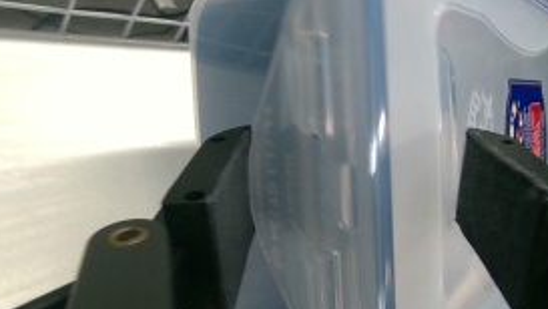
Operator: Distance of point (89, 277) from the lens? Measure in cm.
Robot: It's 6.5 centimeters away.
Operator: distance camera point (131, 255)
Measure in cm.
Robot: Looks like 7.0 centimeters.
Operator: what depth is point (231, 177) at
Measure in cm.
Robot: Close to 9.2 centimeters.
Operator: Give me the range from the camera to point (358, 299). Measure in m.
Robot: The depth is 0.115 meters.
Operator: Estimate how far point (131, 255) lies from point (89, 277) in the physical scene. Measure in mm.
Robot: It comes to 7 millimeters.
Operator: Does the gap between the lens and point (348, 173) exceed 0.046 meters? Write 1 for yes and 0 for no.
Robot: 1
